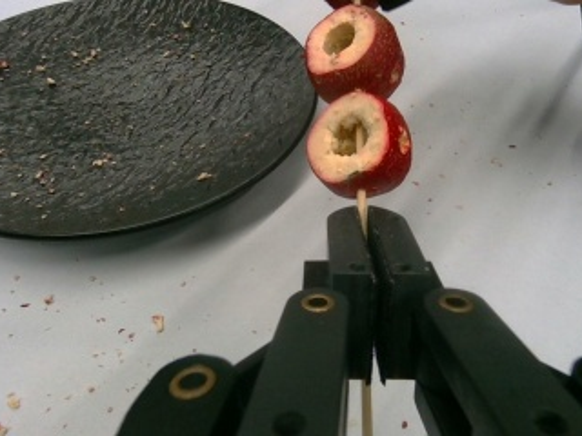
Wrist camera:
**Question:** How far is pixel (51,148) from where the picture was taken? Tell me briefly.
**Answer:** Close to 205 millimetres.

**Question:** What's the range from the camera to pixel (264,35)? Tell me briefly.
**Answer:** Maybe 257 millimetres.

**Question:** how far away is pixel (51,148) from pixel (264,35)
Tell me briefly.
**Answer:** 142 millimetres or so.

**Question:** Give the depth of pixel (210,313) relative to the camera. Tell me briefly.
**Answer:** I'd estimate 163 millimetres.

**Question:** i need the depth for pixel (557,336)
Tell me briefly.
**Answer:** Its depth is about 154 millimetres.

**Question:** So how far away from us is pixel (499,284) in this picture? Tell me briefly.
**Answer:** I'd estimate 169 millimetres.

